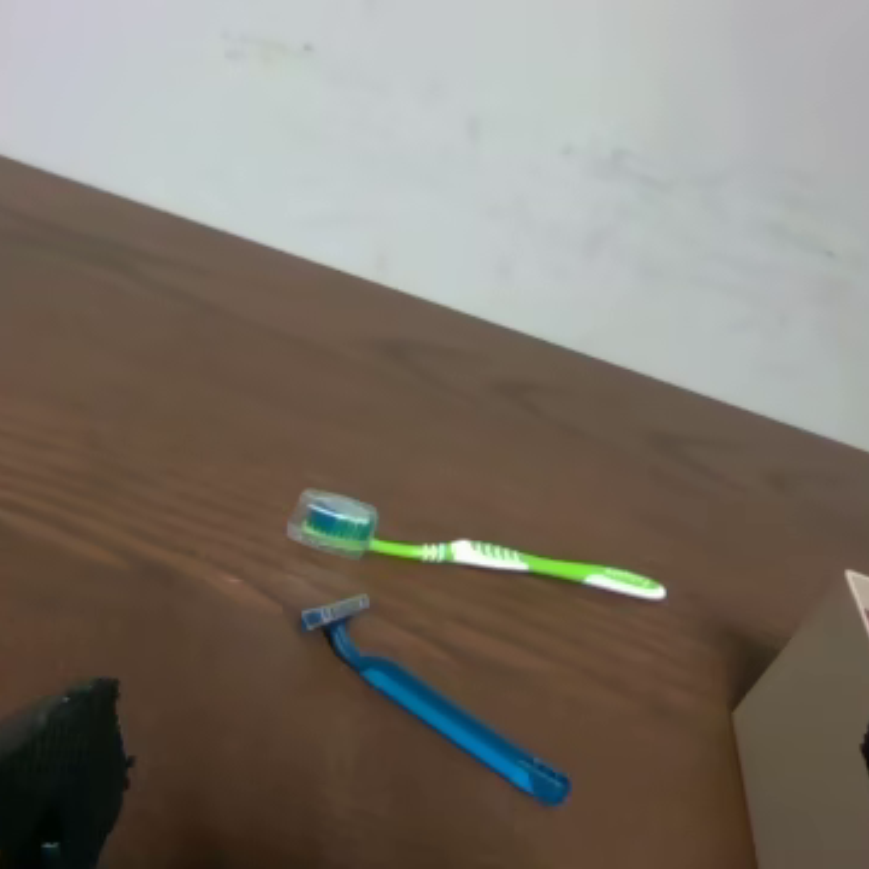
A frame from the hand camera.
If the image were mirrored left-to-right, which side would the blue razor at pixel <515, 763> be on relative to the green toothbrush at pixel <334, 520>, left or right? left
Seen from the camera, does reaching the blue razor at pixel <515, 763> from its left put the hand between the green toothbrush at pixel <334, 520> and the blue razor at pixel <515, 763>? yes
